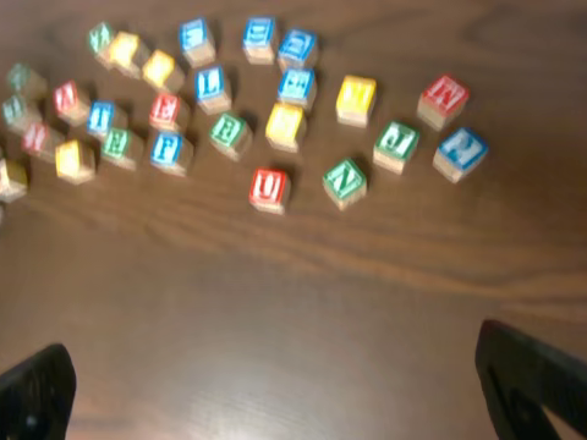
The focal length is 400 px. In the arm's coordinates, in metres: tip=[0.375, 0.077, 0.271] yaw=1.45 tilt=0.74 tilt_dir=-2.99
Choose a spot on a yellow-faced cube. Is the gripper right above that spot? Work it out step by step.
Yellow-faced cube: at (358, 87)
Where the gripper would land: (338, 341)
Error right in the image ≈ 0.033 m
Error up in the image ≈ 0.229 m
Image right, in the arm's axes = (cos(yaw), sin(yaw)) = (cos(1.45), sin(1.45)) = (0.121, 0.993)
Image up, in the arm's axes = (-sin(yaw), cos(yaw)) = (-0.993, 0.121)
Move = error right · image right + error up · image up = 0.033 · (0.121, 0.993) + 0.229 · (-0.993, 0.121) = (-0.223, 0.060) m
Goal = tip + move = (0.375, 0.077) + (-0.223, 0.060) = (0.152, 0.137) m
Length of the move = √((-0.223)² + 0.060²) = 0.231 m
Lined up (within 0.02 m)? 0.231 ≥ 0.02, so no
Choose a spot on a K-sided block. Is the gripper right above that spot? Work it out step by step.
K-sided block: at (396, 142)
Where the gripper would land: (338, 341)
Error right in the image ≈ 0.061 m
Error up in the image ≈ 0.169 m
Image right, in the arm's axes = (cos(yaw), sin(yaw)) = (cos(1.45), sin(1.45)) = (0.121, 0.993)
Image up, in the arm's axes = (-sin(yaw), cos(yaw)) = (-0.993, 0.121)
Move = error right · image right + error up · image up = 0.061 · (0.121, 0.993) + 0.169 · (-0.993, 0.121) = (-0.160, 0.081) m
Goal = tip + move = (0.375, 0.077) + (-0.160, 0.081) = (0.215, 0.158) m
Length of the move = √((-0.160)² + 0.081²) = 0.179 m
Lined up (within 0.02 m)? 0.179 ≥ 0.02, so no
